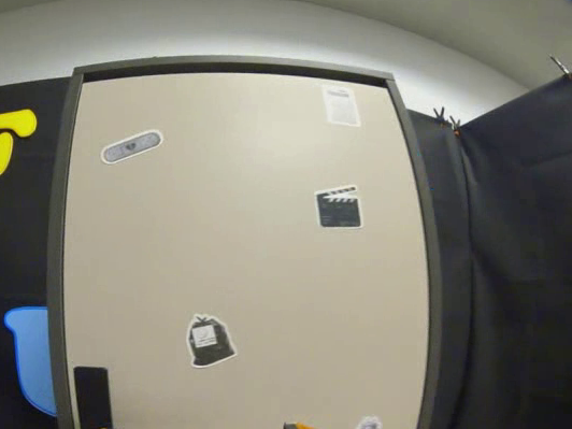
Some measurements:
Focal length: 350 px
Check: point x=372, y=288 nearer than 50 centimetres to camera?
=> yes
What distance separates the tall beige shoe cabinet at pixel x=247, y=311 from the camera (centimetres)? Round it.
=> 30 centimetres
From this vantage point, how far off is the small black handle at pixel x=90, y=399 (centimetres)? Round it.
=> 24 centimetres
How far does point x=262, y=161 lie from the point of view of this shot (centimetres)? Round it.
=> 34 centimetres
Tell me if point x=228, y=81 is farther away than point x=249, y=333.
=> yes
Has point x=116, y=130 got more than 20 centimetres of space between it and the camera?
=> yes
